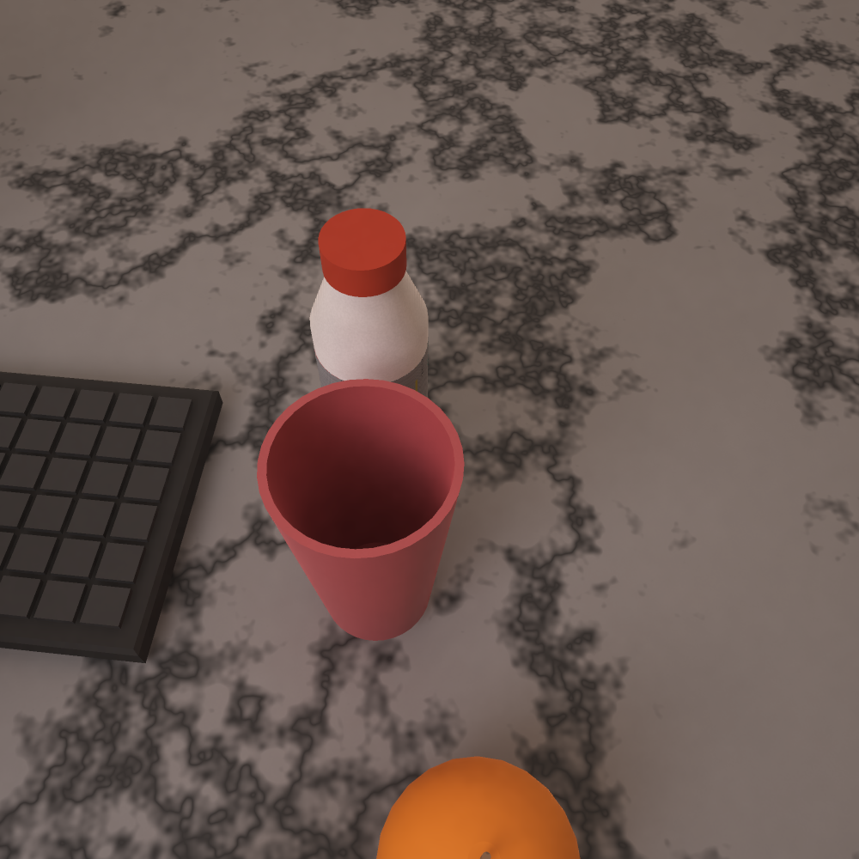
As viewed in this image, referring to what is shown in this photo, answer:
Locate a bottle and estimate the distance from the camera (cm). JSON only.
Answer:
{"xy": [368, 304], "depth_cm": 27.7}

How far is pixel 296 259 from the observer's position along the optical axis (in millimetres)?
448

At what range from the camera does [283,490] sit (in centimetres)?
26.9

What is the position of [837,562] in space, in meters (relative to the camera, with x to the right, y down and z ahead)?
(0.181, 0.059, 0.351)

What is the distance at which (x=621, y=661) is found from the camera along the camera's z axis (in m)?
0.327

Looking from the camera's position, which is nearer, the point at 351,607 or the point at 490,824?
the point at 490,824

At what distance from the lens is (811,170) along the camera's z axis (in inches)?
19.39

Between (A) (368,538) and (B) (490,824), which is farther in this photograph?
(A) (368,538)

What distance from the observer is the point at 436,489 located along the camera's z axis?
0.287 metres

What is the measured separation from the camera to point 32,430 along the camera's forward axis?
36.5 cm

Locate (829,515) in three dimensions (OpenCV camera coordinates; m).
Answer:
(0.184, 0.040, 0.363)

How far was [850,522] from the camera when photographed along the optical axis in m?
0.362

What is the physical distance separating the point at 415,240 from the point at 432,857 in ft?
1.064

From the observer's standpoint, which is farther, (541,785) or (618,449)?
(618,449)

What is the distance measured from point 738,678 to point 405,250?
8.58 inches

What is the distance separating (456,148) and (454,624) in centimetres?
31.0

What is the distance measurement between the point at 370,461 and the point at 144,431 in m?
0.130

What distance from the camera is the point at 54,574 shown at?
328 millimetres
